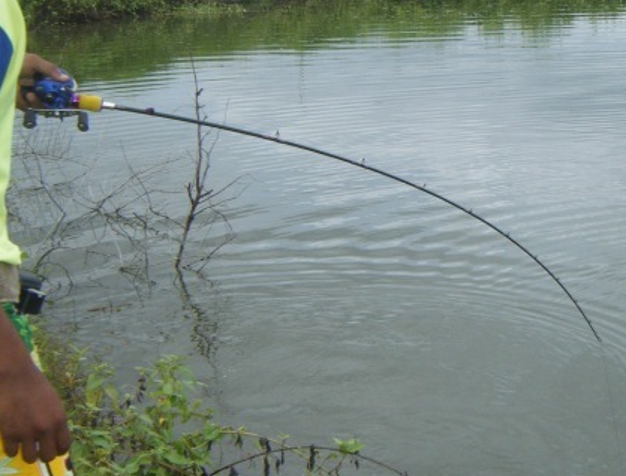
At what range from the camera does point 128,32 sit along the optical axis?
773 inches

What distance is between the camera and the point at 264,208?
8030 millimetres

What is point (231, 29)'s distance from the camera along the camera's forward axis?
19.6m

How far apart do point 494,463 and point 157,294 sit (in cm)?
270

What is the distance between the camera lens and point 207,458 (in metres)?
3.98

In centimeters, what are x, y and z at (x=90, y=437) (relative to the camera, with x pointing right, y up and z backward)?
(-73, -66, -390)

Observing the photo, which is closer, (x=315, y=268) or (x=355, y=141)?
(x=315, y=268)

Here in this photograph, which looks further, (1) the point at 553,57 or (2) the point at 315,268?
(1) the point at 553,57

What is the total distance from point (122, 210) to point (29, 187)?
3.32ft

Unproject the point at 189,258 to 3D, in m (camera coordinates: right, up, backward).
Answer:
(-0.75, -0.12, -7.16)

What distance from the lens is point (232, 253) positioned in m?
7.19

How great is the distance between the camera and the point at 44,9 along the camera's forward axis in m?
20.9

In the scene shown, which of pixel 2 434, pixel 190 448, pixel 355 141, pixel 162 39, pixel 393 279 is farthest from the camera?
pixel 162 39

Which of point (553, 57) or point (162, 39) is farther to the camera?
point (162, 39)

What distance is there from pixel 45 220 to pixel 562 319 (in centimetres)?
370

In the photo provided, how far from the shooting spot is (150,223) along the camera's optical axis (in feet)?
25.6

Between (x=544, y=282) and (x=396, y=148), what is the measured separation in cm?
336

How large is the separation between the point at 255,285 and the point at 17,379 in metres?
4.82

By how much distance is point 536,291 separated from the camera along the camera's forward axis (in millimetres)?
6254

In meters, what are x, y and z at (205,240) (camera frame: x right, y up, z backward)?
(-0.67, -0.01, -7.45)

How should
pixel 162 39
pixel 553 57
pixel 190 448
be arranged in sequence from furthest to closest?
pixel 162 39
pixel 553 57
pixel 190 448

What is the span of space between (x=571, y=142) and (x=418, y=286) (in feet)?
11.9

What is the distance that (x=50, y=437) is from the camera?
6.10 feet
